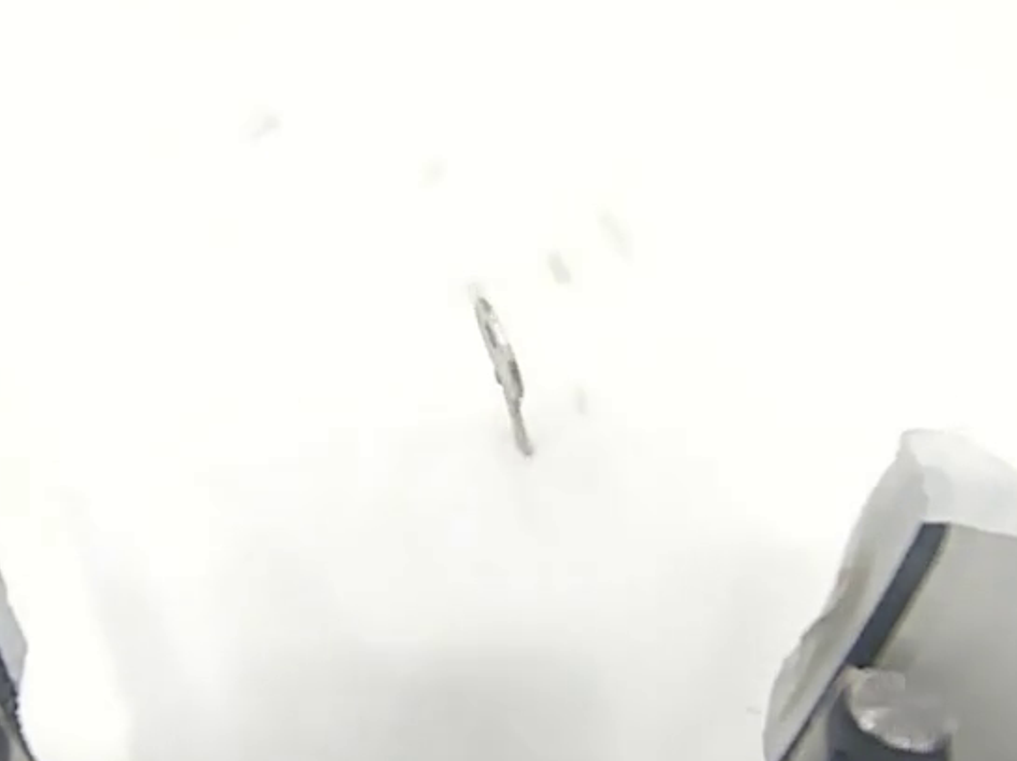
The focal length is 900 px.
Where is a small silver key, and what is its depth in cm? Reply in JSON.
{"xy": [502, 370], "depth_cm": 17.4}
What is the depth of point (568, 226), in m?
0.179
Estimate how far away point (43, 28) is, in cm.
21.6
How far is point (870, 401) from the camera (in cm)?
16.1
